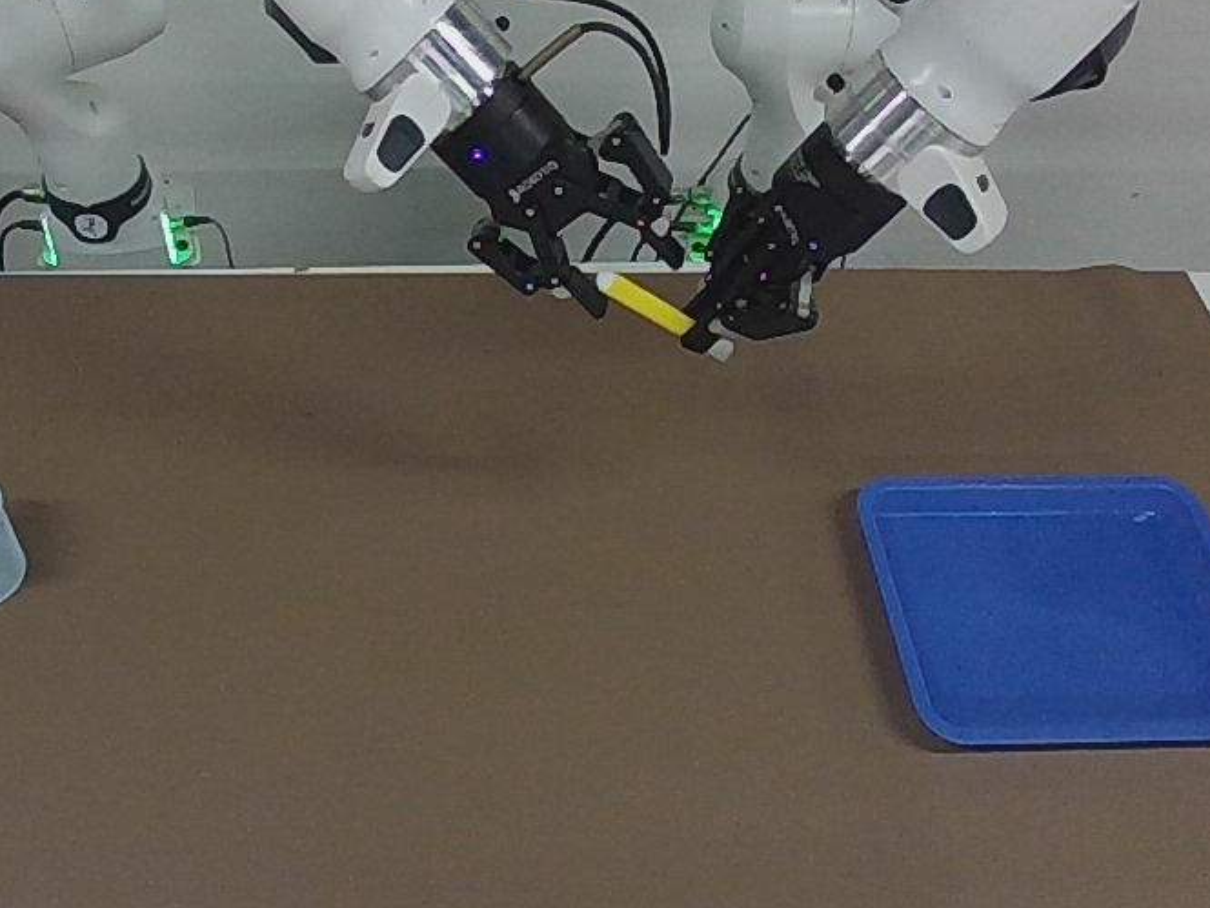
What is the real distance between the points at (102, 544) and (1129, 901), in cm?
90.1
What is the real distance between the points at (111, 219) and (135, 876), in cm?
76.2
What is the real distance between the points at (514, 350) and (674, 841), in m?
0.527
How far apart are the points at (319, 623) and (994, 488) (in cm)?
64.4
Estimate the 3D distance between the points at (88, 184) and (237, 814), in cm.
73.9
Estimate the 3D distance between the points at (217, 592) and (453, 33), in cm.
54.4
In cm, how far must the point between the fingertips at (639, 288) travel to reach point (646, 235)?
5.0
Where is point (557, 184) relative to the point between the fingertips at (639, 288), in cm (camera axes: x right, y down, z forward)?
-6.2, -5.5, -6.0
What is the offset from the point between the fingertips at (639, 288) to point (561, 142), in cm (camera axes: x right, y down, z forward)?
-6.1, -7.9, -7.2
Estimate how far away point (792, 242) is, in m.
0.725
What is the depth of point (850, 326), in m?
1.203
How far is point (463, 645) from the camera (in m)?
0.977
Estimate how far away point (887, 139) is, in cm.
65.1
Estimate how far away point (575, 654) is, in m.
0.975
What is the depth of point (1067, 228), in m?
2.087
